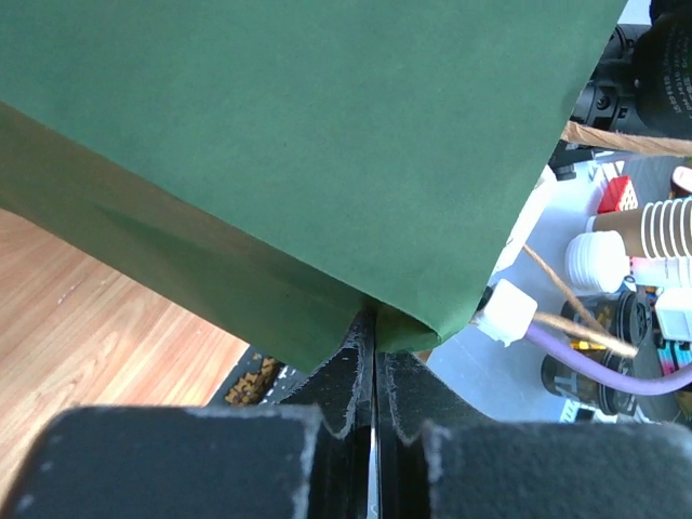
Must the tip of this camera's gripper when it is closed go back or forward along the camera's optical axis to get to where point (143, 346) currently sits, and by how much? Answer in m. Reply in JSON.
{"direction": "forward", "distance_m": 0.163}

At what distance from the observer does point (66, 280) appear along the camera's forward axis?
11.25 inches

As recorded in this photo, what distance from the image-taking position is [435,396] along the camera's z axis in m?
0.080

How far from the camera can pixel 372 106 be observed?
0.404ft

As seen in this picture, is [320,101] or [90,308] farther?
[90,308]

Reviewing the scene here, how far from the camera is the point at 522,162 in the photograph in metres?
0.121

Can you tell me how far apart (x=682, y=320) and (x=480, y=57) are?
353.6cm

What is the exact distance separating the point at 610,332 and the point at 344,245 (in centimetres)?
63.5

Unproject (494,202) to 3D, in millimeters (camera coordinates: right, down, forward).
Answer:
(39, -15, 120)

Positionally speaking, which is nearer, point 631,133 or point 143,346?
point 631,133

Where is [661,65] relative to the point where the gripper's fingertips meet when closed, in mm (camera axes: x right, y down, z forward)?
(104, -89, 10)

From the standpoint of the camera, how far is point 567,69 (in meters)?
0.121

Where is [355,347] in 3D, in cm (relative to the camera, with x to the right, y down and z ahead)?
(0.2, 2.0, 10.7)

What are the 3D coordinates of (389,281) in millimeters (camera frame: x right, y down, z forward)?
(11, 6, 116)

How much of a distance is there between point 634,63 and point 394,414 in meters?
0.189

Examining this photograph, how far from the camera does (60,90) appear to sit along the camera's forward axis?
0.427 ft

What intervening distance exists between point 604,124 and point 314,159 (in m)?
0.147

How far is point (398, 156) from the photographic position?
122 mm

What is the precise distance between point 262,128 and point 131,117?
0.035 meters

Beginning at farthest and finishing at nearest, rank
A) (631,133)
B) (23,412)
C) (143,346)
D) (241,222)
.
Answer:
(143,346) > (23,412) > (631,133) > (241,222)

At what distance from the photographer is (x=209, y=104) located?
0.411ft

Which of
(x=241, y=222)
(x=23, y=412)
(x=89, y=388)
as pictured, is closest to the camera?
(x=241, y=222)

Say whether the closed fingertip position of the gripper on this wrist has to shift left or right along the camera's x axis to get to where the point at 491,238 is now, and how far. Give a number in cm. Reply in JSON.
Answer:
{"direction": "right", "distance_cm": 2.8}

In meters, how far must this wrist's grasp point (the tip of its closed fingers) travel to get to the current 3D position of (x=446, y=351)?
0.384

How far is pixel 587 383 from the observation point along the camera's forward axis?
0.589 metres

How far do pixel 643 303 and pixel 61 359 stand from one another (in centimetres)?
69.9

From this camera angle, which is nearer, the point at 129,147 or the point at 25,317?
the point at 129,147
